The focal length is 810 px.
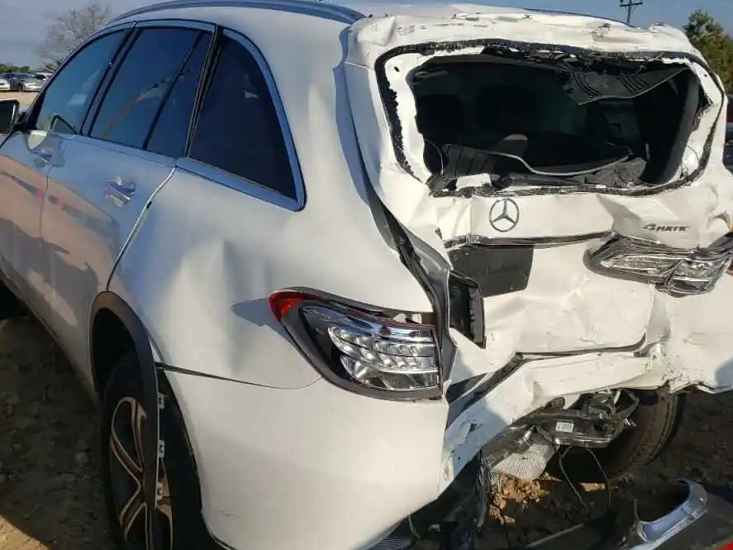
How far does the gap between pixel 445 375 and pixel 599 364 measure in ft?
2.43

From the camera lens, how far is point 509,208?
217 centimetres

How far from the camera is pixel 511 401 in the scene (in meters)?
2.21

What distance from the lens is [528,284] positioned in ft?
7.53

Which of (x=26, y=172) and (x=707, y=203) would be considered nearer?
(x=707, y=203)

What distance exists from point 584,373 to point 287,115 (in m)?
1.12

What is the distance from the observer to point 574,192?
2.30 metres

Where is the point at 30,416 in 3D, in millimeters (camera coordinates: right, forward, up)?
(-1596, 3752, -671)

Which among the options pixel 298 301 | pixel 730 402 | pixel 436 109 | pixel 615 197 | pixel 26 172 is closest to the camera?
pixel 298 301

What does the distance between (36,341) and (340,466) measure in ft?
11.0

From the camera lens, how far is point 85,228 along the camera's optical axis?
9.14 ft

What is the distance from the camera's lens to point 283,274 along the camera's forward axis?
6.22 feet

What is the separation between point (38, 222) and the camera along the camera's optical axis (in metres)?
3.38

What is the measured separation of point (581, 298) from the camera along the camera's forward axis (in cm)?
241

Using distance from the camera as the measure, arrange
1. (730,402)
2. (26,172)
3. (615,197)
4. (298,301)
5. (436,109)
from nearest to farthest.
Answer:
(298,301)
(615,197)
(436,109)
(26,172)
(730,402)

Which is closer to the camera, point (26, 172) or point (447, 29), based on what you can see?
point (447, 29)

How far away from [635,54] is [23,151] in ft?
9.11

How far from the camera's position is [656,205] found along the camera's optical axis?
97.2 inches

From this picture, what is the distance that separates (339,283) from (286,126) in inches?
20.6

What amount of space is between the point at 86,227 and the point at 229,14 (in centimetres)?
88

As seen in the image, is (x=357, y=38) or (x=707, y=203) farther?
(x=707, y=203)

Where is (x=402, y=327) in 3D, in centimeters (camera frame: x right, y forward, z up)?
(8, 182, -12)

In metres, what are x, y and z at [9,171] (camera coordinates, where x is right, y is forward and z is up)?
(-1.77, 3.93, 0.51)
